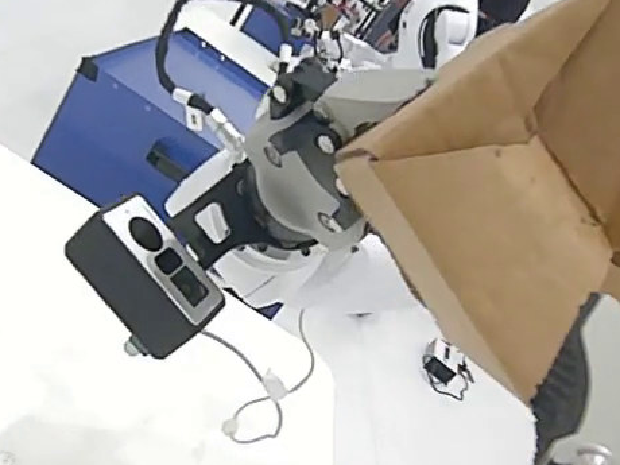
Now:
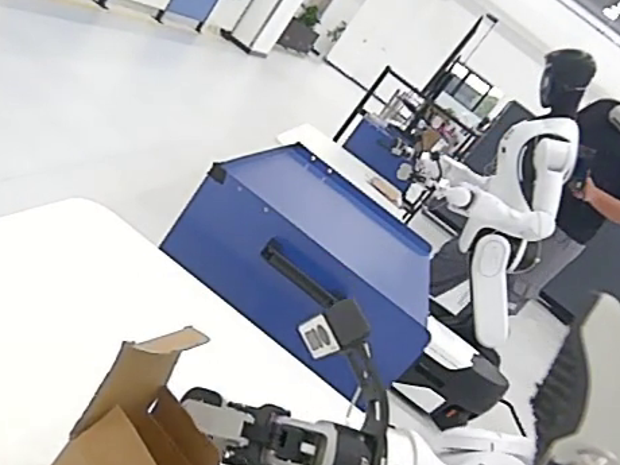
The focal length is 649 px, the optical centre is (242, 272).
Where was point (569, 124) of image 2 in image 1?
out of view
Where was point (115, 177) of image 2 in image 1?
out of view
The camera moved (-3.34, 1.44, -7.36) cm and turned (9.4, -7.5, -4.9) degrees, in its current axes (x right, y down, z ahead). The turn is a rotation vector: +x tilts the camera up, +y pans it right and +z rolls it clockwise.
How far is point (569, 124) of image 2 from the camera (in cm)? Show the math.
Same point in image 1: out of view, so can't triangulate
Depth ~ 237.1 cm
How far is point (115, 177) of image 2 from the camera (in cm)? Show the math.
Same point in image 1: out of view, so can't triangulate
Depth ~ 288.9 cm
